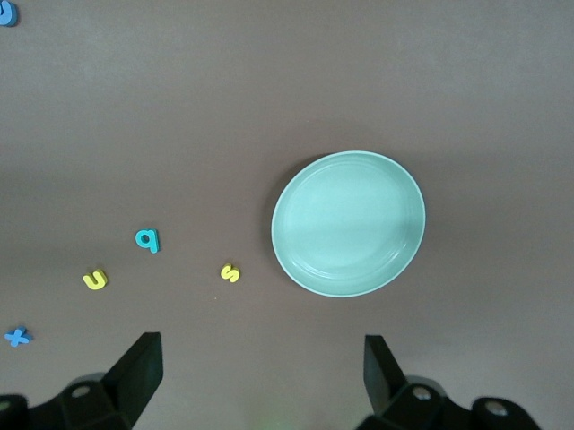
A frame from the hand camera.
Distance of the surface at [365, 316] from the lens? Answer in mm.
Approximately 516 millimetres.
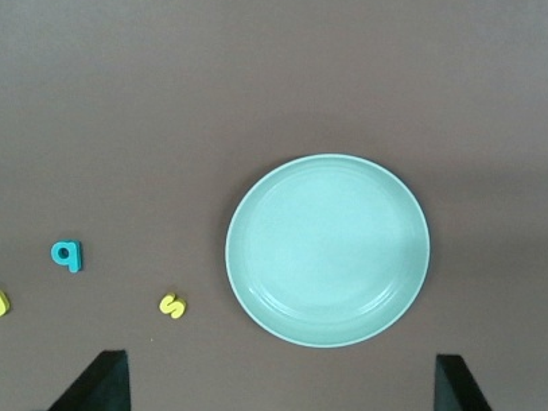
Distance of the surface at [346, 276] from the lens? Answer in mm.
Approximately 536 millimetres.
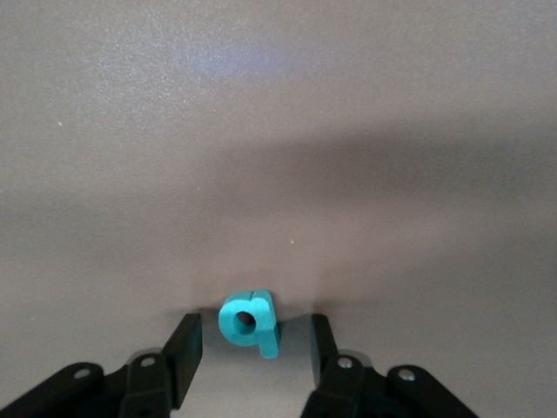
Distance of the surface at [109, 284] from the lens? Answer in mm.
Approximately 159 millimetres.
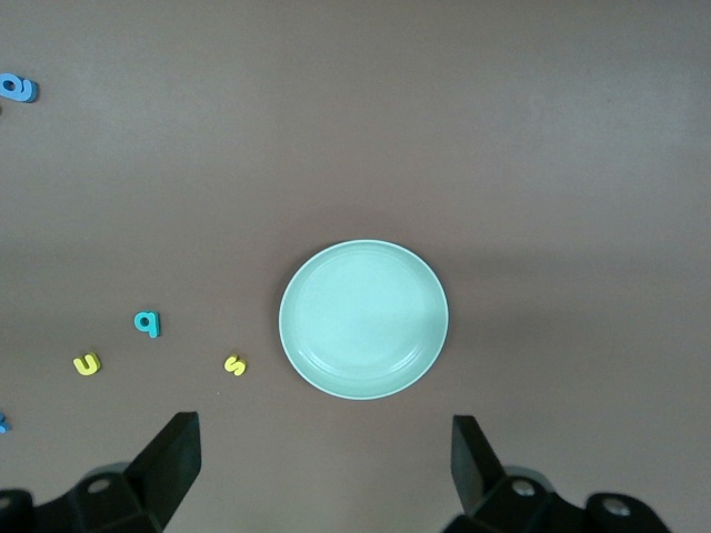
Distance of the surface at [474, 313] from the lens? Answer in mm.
Approximately 537 millimetres.
